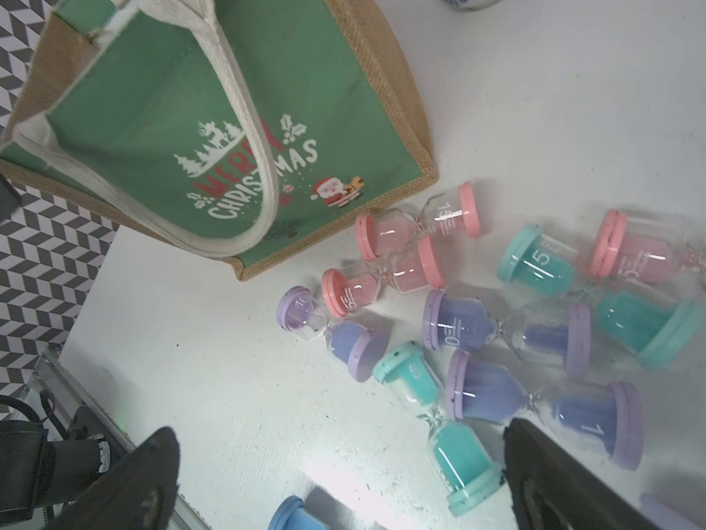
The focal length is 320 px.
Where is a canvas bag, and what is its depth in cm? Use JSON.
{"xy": [142, 117], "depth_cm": 19.0}
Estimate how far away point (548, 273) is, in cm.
21.7
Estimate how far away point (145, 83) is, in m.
0.176
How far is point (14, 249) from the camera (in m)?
0.550
